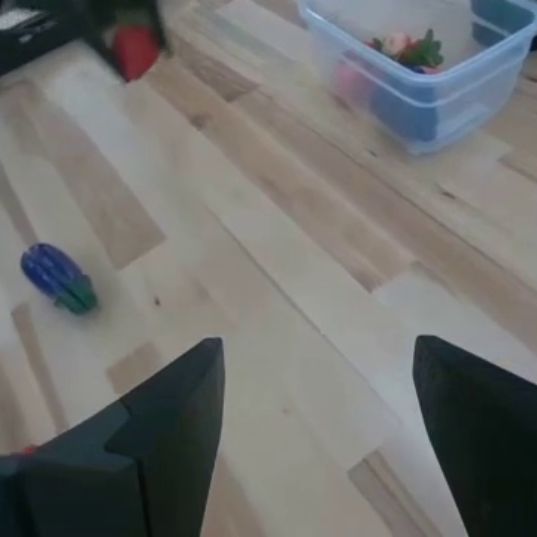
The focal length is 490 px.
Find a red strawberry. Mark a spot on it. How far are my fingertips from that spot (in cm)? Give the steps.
Where the fingertips would meet: at (322, 355), depth ≈ 10.9 cm
Red strawberry: at (134, 49), depth ≈ 33.1 cm
Ahead = object depth - fingertip depth = 33.1 - 10.9 = 22.2 cm
Right of the fingertips ≈ -10.6 cm
Down from the fingertips ≈ -17.1 cm
Total distance = √(ahead² + right² + down²) = √(22.2² + (-10.6)² + (-17.1)²) = 30.0 cm
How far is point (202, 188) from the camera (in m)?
0.425
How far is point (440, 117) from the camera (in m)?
0.357
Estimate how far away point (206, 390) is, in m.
0.086
